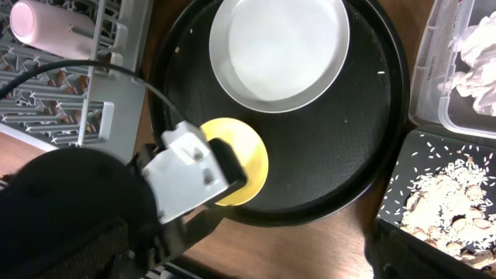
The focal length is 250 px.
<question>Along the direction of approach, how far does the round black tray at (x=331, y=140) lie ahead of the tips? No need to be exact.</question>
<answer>Around 24cm</answer>
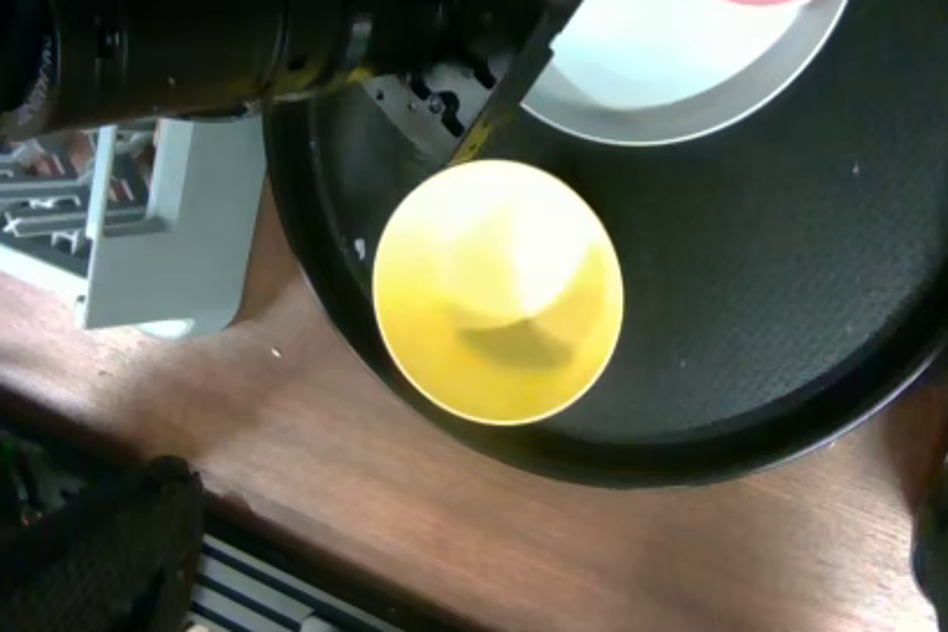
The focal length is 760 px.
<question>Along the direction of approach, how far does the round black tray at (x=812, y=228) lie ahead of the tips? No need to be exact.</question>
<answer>Around 24cm</answer>
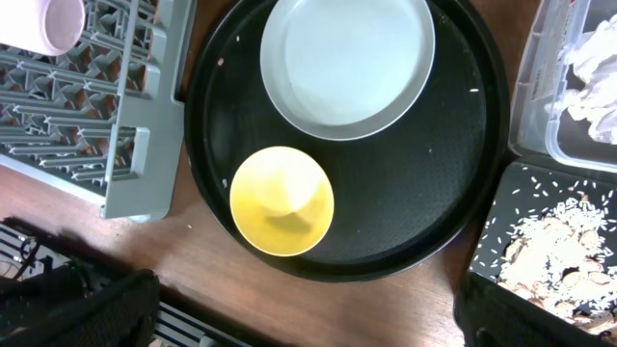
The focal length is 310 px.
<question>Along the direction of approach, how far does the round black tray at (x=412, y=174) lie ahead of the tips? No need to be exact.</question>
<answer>Around 24cm</answer>
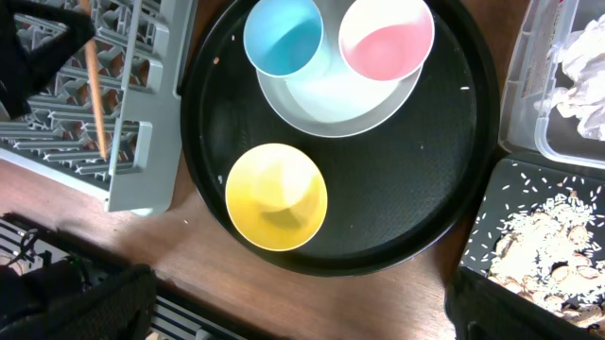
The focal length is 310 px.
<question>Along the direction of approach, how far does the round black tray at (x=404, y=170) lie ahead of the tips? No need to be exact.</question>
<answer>Around 24cm</answer>
